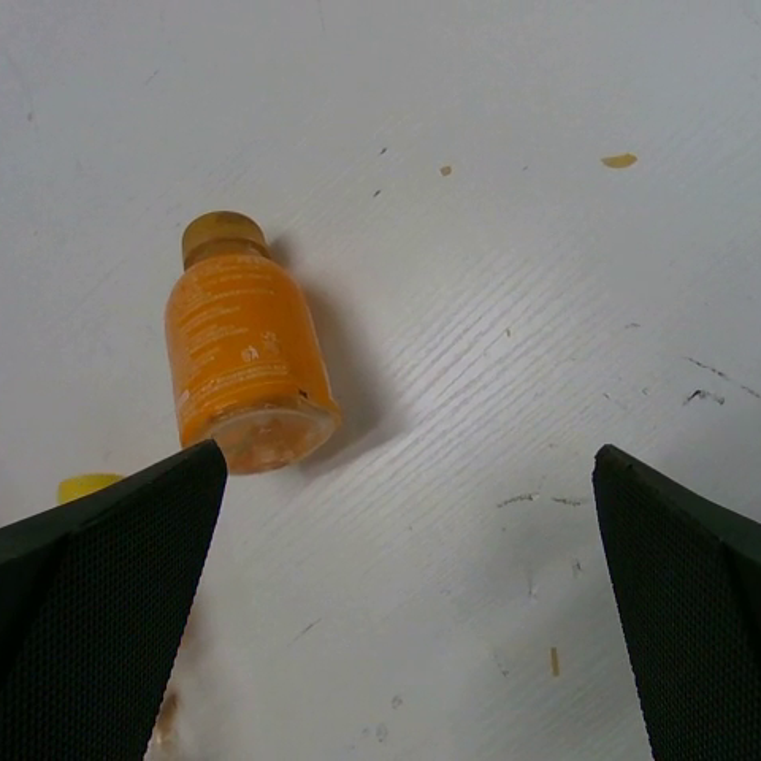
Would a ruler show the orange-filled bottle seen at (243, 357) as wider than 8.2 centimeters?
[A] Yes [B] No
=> [B] No
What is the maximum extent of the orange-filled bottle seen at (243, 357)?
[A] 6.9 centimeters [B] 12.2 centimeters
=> [B] 12.2 centimeters
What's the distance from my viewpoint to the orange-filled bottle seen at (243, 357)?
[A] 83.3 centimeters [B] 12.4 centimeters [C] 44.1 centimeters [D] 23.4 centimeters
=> [D] 23.4 centimeters
